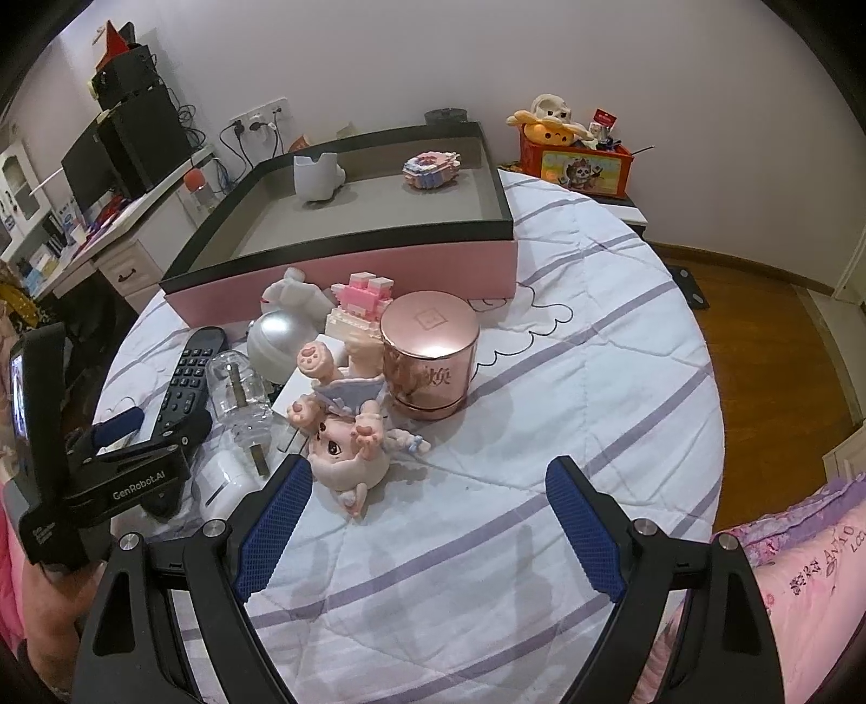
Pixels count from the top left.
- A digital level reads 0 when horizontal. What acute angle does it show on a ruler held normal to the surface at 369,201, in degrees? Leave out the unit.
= 89
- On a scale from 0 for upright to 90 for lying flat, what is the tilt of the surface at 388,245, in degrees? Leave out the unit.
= 15
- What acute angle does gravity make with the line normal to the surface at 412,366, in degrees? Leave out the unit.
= 76
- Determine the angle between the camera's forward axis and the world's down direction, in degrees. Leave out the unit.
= 37
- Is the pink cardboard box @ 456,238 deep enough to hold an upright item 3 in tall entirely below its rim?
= No
